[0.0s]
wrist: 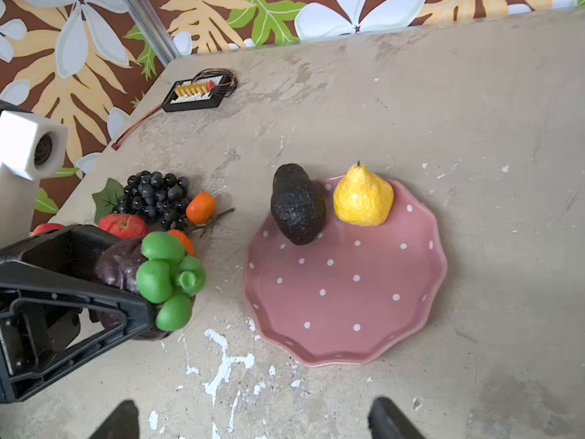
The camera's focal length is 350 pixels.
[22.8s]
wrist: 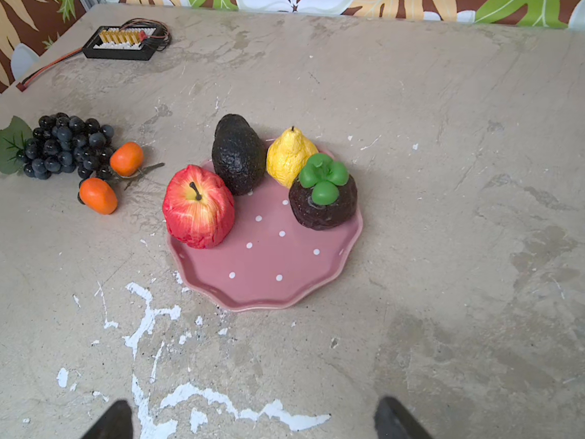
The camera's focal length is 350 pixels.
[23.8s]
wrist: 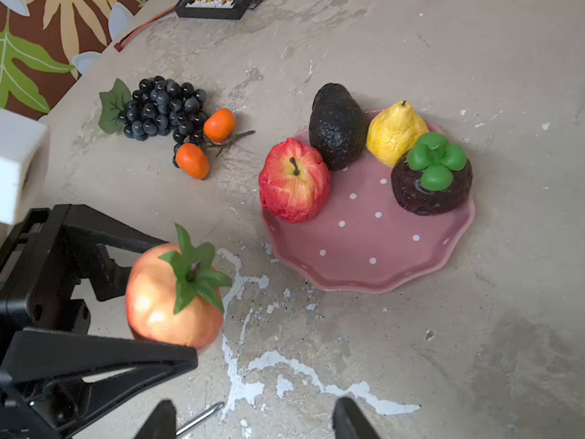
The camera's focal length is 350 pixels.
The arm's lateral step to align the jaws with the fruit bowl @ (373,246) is 11.7 cm to the right.
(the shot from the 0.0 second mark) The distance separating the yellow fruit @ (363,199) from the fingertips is 26.4 cm.
